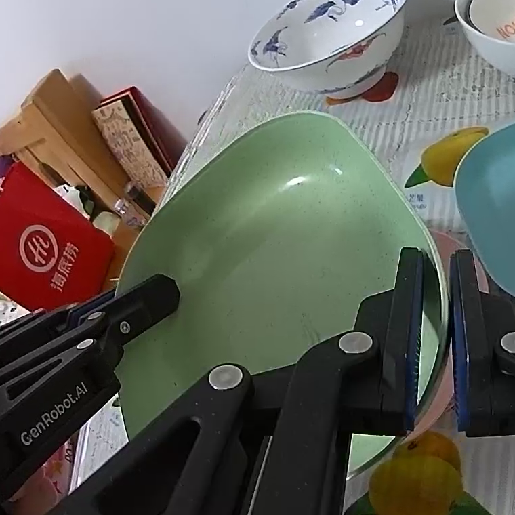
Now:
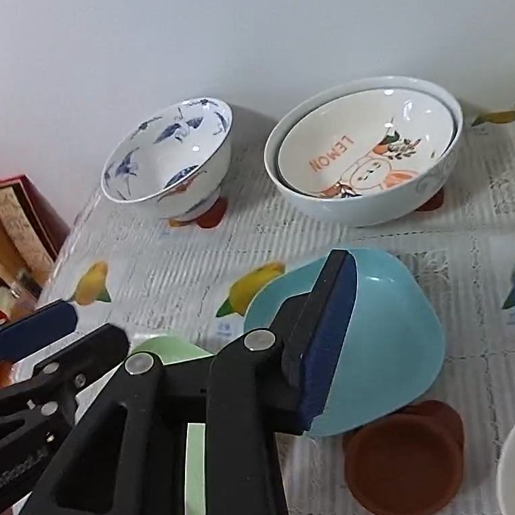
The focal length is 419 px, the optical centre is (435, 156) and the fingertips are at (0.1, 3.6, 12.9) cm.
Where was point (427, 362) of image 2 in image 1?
out of view
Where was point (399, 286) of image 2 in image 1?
out of view
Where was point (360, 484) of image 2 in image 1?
out of view
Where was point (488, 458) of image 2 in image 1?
out of view
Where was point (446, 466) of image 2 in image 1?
out of view
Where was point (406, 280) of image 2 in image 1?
out of view
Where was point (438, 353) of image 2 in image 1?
out of view
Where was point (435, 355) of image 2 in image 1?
out of view
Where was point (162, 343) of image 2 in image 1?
[329, 224]
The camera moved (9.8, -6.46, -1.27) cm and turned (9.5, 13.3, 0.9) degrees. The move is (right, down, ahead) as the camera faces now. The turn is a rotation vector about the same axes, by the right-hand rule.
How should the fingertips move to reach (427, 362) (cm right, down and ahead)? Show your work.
In image 1: out of view, so can't triangulate
Depth by eye ≈ 26.2 cm
Right of the camera ≈ -0.5 cm
Down from the camera ≈ 14.1 cm
From the fingertips = (right, down, depth) - fingertips = (-0.5, 14.1, 26.2) - (0.1, 3.6, 12.9) = (-0.6, 10.5, 13.3) cm
Between the fingers? no
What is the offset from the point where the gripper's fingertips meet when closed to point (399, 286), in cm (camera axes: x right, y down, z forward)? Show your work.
In image 1: out of view, so can't triangulate
Depth by eye ≈ 31.5 cm
Right of the camera ≈ -2.8 cm
Down from the camera ≈ 10.1 cm
From the fingertips = (right, down, depth) - fingertips = (-2.8, 10.1, 31.5) - (0.1, 3.6, 12.9) = (-2.9, 6.5, 18.6) cm
Between the fingers? no
